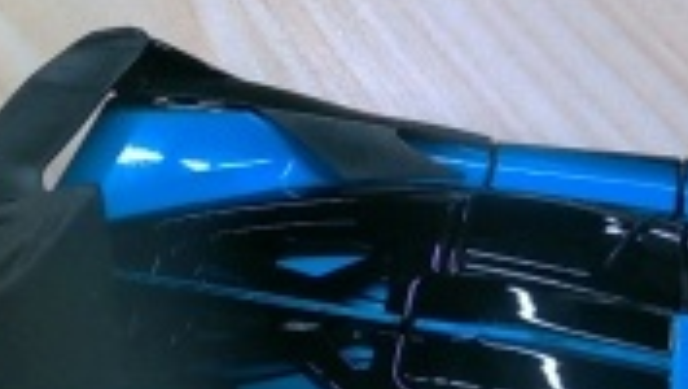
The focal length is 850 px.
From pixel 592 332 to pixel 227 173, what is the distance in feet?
0.167

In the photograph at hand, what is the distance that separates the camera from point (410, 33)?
0.150 metres

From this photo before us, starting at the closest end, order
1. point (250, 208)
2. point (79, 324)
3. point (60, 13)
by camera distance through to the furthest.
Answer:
1. point (79, 324)
2. point (250, 208)
3. point (60, 13)

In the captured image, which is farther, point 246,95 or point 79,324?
point 246,95

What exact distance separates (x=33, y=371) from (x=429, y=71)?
3.58 inches

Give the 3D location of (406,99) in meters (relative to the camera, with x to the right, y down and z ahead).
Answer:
(0.011, -0.016, 0.144)

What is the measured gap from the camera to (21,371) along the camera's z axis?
71 millimetres

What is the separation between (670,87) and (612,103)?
10 millimetres

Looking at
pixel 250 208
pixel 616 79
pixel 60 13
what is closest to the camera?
pixel 250 208

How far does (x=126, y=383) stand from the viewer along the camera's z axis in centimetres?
8.8

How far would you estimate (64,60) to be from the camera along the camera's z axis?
117mm

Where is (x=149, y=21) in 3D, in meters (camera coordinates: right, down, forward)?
(-0.036, -0.032, 0.162)

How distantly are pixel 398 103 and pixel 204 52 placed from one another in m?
0.038

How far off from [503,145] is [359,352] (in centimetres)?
3.6

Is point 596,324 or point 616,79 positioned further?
point 616,79

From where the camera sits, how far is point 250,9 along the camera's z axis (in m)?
0.159

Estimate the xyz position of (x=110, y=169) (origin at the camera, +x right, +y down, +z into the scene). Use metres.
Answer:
(-0.030, -0.003, 0.114)

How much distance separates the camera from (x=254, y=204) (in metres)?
0.107

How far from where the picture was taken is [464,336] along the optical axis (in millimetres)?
86

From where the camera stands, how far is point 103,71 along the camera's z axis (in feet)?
0.382

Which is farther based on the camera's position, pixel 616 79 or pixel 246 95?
pixel 616 79

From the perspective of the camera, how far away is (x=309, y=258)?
0.099 m
